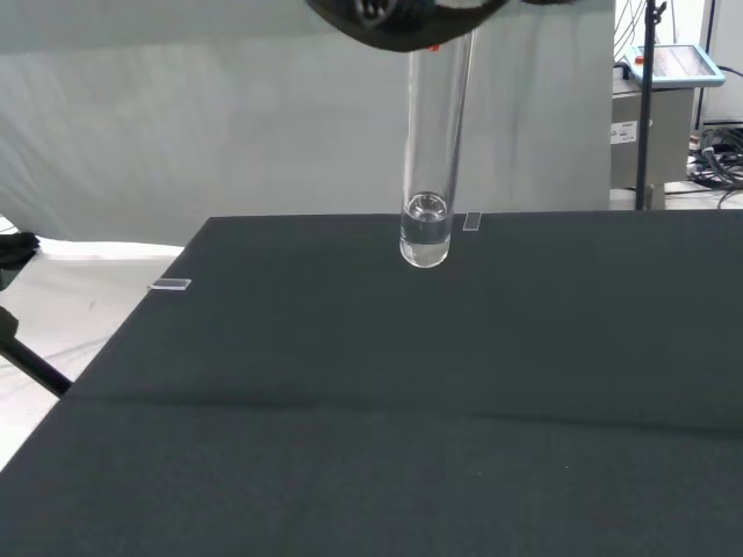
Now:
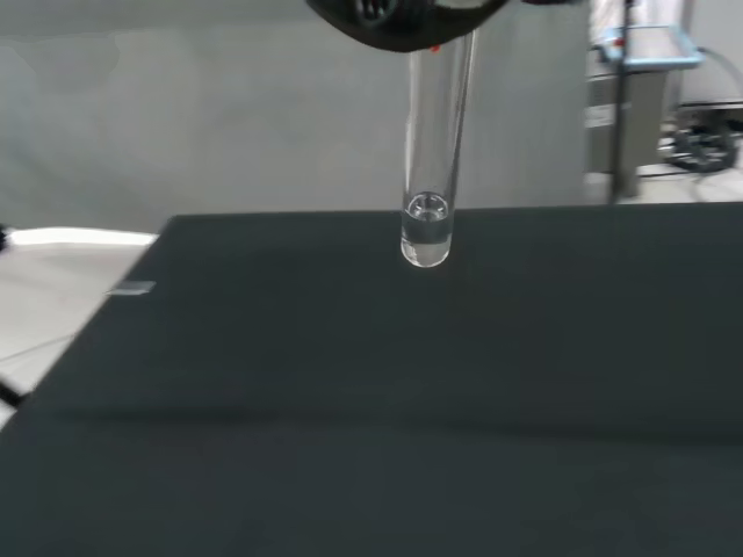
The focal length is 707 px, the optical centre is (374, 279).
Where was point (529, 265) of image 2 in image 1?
[559, 264]
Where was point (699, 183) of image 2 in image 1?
[723, 201]
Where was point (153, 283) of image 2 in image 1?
[190, 281]
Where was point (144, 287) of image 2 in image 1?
[181, 284]
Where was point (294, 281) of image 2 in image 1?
[328, 278]
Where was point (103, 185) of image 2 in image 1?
[134, 197]
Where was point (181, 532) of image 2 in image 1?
[223, 508]
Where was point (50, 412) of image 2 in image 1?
[95, 397]
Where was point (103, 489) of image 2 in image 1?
[148, 468]
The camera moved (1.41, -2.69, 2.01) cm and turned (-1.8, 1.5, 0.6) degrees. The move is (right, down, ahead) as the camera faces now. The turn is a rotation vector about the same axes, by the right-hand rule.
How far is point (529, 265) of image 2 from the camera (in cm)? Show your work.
Same point in image 1: (559, 264)
Lens distortion: small
Corrected for the turn = (559, 264) rotated by (1.8, -1.5, -0.6) degrees = (539, 240)
Disparity in y = 240 - 265 = -25 px
Pixels from centre = 240 - 279 = -39 px
Depth = (focal length * move down - pixels from centre * move ahead) / disparity = (707 * (-2.69) - (-39) * 2.01) / (-25) = (-1901.83 - (-78.39)) / (-25) = -1823.44 / (-25) = 72.9 cm
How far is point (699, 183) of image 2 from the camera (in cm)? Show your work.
Same point in image 1: (723, 201)
Lens distortion: small
Corrected for the turn = (723, 201) rotated by (1.8, -1.5, -0.6) degrees = (701, 176)
Disparity in y = 176 - 183 = -7 px, too small to triangulate
Estimated depth ~ 229.6 cm
